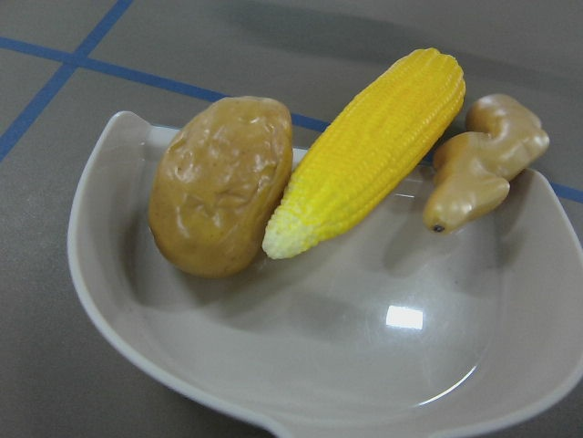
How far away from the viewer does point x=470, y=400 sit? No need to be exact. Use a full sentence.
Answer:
The depth of point x=470, y=400 is 19 cm.
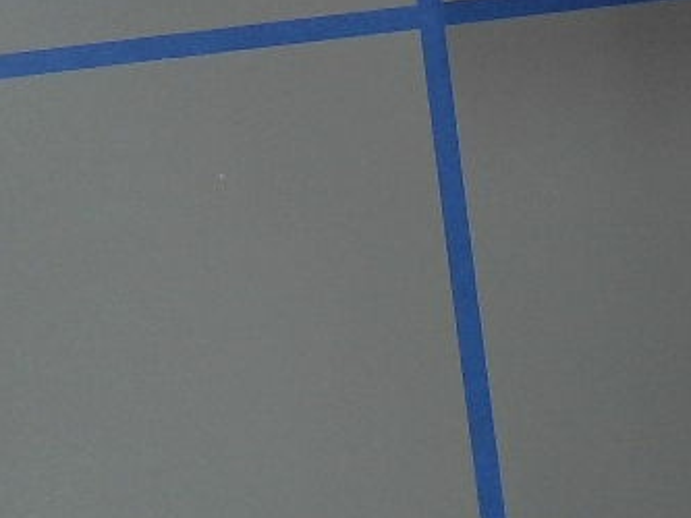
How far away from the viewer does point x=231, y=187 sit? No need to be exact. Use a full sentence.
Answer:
The depth of point x=231, y=187 is 39 cm.
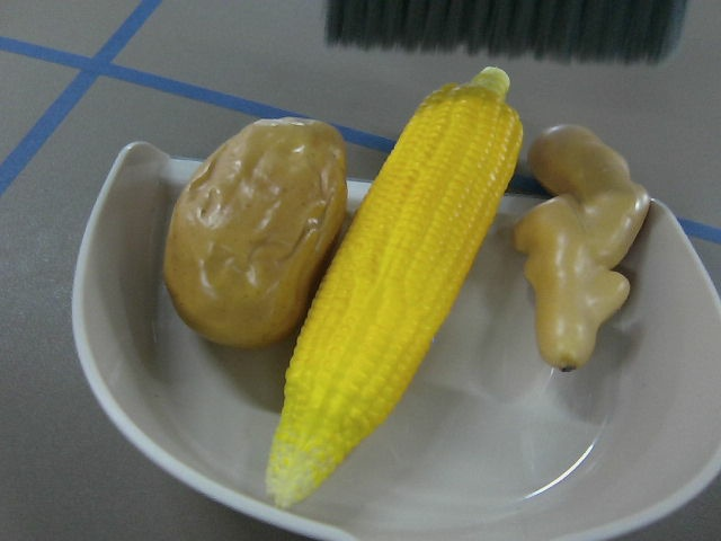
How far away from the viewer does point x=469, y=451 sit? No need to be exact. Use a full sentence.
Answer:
The depth of point x=469, y=451 is 19 cm.
